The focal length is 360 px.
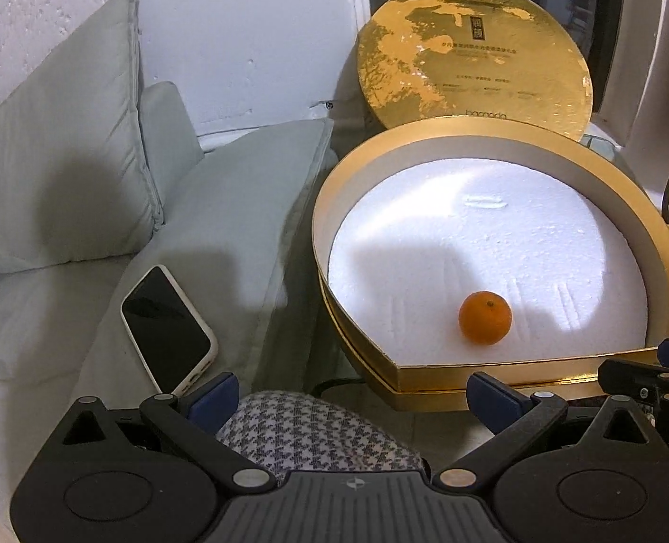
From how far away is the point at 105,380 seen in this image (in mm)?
323

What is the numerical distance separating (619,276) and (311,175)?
0.383 meters

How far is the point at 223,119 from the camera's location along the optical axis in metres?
0.602

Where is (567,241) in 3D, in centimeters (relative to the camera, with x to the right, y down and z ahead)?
(24.6, -3.6, 31.6)

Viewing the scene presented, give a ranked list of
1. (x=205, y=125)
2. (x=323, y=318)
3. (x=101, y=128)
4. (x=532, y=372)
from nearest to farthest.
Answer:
1. (x=532, y=372)
2. (x=323, y=318)
3. (x=101, y=128)
4. (x=205, y=125)

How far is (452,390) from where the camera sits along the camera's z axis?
0.705 feet

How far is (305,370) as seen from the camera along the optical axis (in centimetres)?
33.0

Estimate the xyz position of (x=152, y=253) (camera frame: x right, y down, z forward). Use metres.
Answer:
(-0.243, -0.026, 0.426)

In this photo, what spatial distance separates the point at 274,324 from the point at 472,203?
9.79 inches

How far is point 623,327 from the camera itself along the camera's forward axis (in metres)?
0.245

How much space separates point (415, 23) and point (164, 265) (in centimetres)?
48.1

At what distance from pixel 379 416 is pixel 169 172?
52.3cm

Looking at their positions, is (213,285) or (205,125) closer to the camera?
(213,285)

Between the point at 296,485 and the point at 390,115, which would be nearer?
the point at 296,485

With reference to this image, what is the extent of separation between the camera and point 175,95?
0.547 metres

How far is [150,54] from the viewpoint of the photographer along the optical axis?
490 millimetres

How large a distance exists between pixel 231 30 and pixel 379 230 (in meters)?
0.423

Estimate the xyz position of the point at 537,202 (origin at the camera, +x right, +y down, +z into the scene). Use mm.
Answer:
(233, -84, 356)

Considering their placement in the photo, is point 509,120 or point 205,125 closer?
point 509,120

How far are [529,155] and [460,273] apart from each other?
0.208m

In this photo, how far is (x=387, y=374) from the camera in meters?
0.219

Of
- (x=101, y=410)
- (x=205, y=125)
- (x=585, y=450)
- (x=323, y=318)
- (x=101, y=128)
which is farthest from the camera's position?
(x=205, y=125)

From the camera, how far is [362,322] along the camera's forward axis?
0.299 metres
